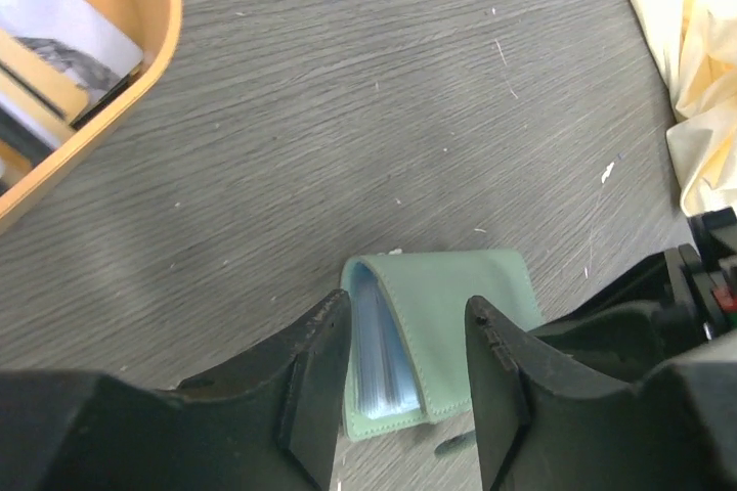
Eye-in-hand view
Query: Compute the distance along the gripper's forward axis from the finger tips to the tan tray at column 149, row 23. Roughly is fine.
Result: 0.05 meters
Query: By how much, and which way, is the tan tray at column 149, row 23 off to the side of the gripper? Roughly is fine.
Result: left: 0.08 meters
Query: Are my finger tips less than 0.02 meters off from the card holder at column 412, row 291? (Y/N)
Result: N
